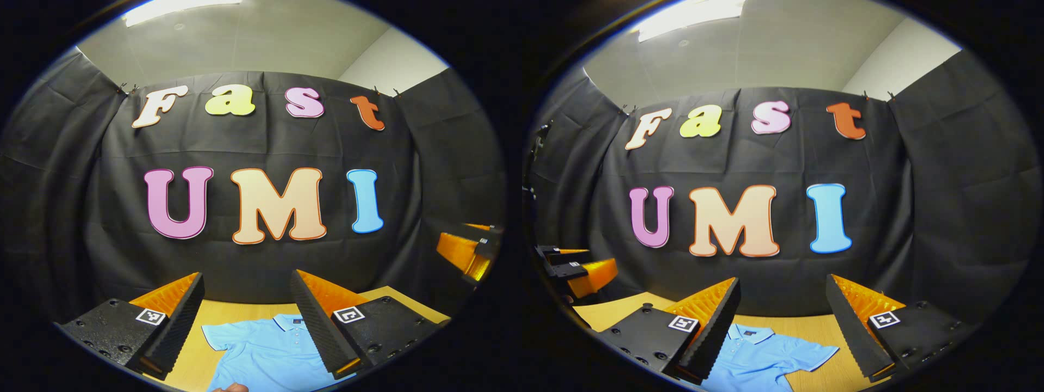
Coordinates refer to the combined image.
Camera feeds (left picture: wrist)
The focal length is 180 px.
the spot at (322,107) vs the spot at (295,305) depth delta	17.5 cm
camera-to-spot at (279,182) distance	62.7 cm
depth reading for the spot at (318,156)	64.9 cm
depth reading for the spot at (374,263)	56.2 cm
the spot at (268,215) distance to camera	59.8 cm
